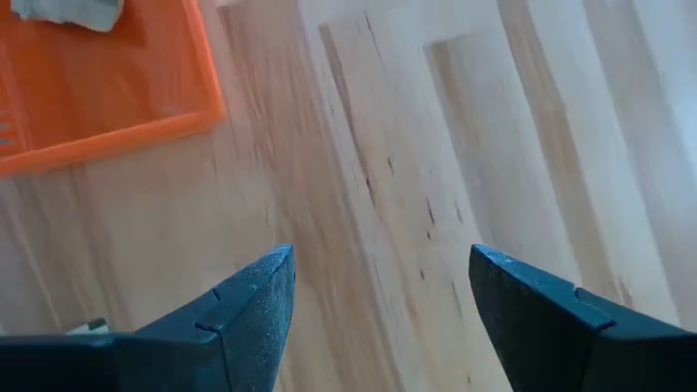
**Question:** How far does the hand have to reach forward to get level with the orange bin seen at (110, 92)?
A) 129 millimetres
B) 73 millimetres
**Answer:** B)

**Question:** pointing at the orange bin: required horizontal and vertical move
A) 123 millimetres to the right / 45 millimetres up
B) 123 millimetres to the right / 45 millimetres down
C) 123 millimetres to the left / 45 millimetres down
D) 123 millimetres to the left / 45 millimetres up
**Answer:** D)

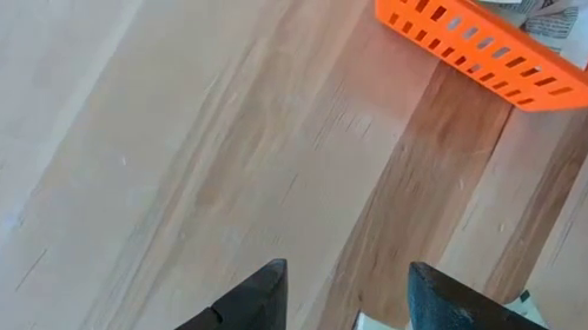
**Question:** How far does the hand have to reach forward to get level with the orange bin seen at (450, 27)?
A) 136 millimetres
B) 67 millimetres
**Answer:** B)

**Question:** pointing at the orange bin: required horizontal and vertical move
A) 41 millimetres to the right / 74 millimetres up
B) 41 millimetres to the left / 74 millimetres up
C) 41 millimetres to the right / 74 millimetres down
D) 41 millimetres to the left / 74 millimetres down
**Answer:** A)

